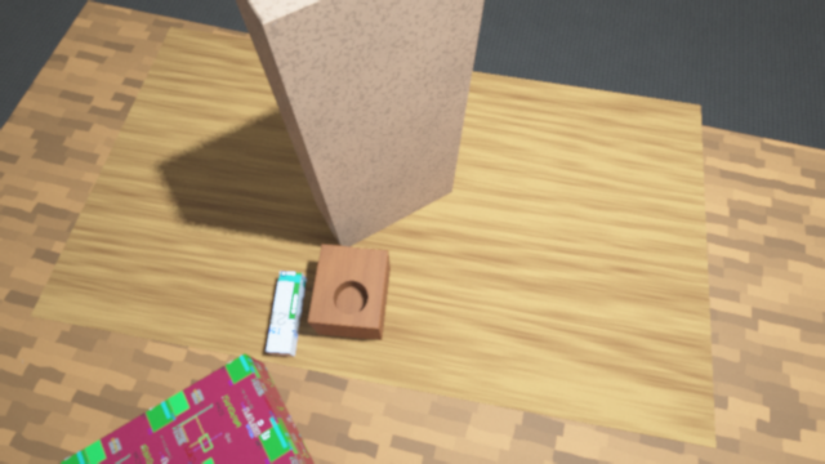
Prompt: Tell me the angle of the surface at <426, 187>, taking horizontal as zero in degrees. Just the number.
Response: 90

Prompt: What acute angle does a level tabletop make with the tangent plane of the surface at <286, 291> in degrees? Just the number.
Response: 0

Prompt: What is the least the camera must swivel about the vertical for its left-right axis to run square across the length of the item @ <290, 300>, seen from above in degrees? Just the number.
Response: 3

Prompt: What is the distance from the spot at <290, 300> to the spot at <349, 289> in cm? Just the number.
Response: 5

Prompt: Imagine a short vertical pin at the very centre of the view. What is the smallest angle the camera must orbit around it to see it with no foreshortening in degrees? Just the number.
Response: 67

